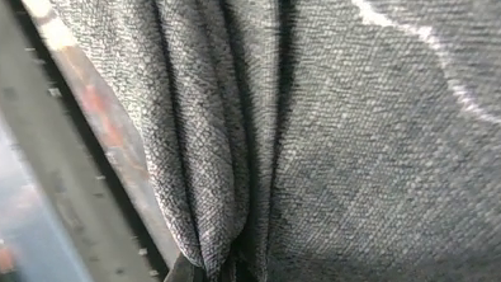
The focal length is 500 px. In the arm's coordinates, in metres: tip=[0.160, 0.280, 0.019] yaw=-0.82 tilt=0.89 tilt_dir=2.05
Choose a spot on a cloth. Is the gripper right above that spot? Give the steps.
Cloth: pixel (369, 79)
Where the gripper would land: (239, 244)
Gap right in the picture: about 0.035 m
Gap up in the picture: about 0.068 m
Picture right, in the arm's axes = (cos(yaw), sin(yaw)) = (cos(-0.82), sin(-0.82)) = (0.682, -0.731)
Picture up, in the arm's axes = (-sin(yaw), cos(yaw)) = (0.731, 0.682)
Move = gap right * picture right + gap up * picture up = 0.035 * (0.682, -0.731) + 0.068 * (0.731, 0.682) = (0.074, 0.021) m
Goal = tip + move = (0.160, 0.280) + (0.074, 0.021) = (0.234, 0.301) m
Length of the move = sqrt(0.074^2 + 0.021^2) = 0.077 m
Lined up (within 0.02 m)? 0.077 >= 0.02, so no
